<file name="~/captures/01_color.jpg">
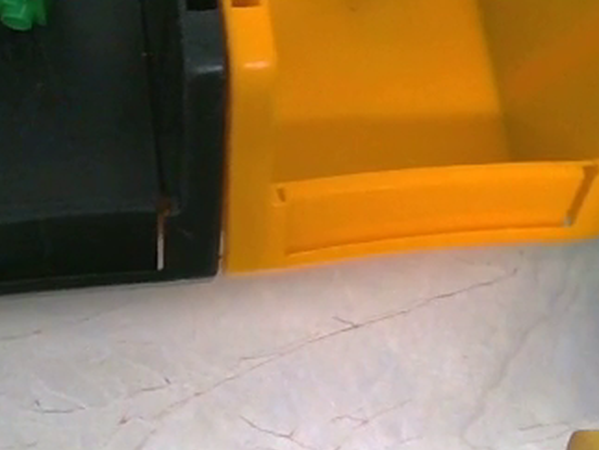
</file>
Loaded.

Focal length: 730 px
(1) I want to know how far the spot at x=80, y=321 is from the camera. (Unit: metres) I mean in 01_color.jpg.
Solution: 0.21
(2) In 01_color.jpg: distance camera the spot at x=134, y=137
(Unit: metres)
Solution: 0.22
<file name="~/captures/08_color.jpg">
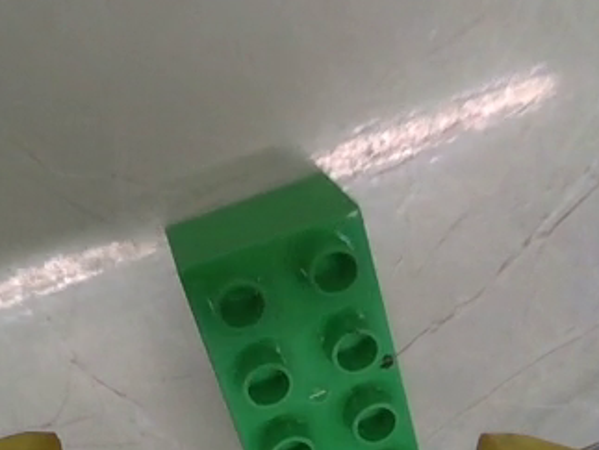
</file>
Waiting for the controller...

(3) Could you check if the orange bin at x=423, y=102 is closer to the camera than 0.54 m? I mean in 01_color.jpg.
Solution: yes
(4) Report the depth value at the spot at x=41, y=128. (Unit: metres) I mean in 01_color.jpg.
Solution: 0.22
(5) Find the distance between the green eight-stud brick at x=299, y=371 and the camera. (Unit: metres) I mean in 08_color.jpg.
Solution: 0.13
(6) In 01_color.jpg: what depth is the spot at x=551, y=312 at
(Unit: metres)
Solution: 0.25
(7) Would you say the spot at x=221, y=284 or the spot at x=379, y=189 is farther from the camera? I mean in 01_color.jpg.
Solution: spot at x=221, y=284
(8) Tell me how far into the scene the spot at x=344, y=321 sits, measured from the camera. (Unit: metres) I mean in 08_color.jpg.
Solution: 0.12
